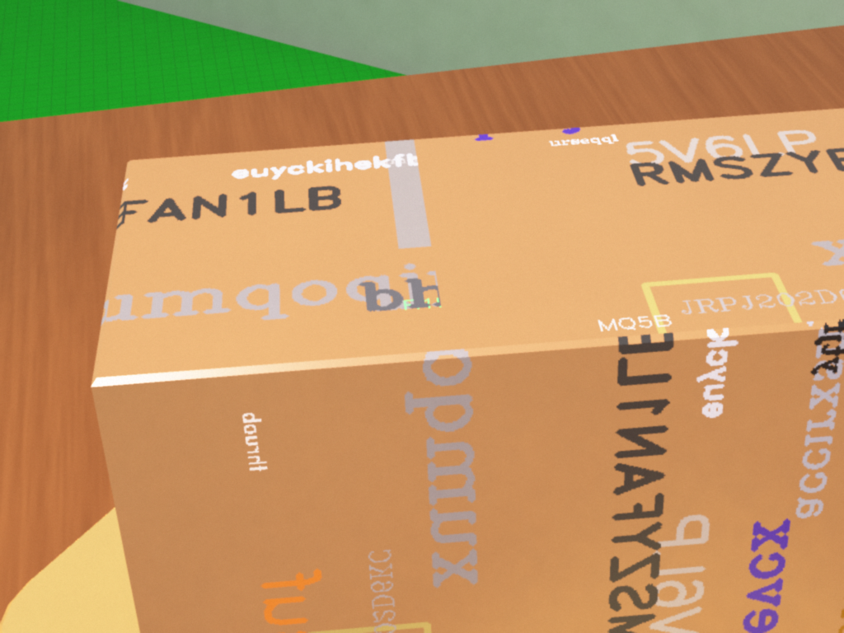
Report the point-to-point distance between the surface at [269, 320] and the surface at [835, 77].
about 17.1 inches
How far from the surface at [180, 555] is the surface at [327, 595]?
about 0.9 inches
Is the surface at [335, 140] nearer the camera than the surface at [180, 555], or is it the reverse?
the surface at [180, 555]
At what distance from the camera does the surface at [269, 320] appear?
about 8.5 inches
What's the distance to the surface at [327, 595] from the camera position?
about 9.1 inches
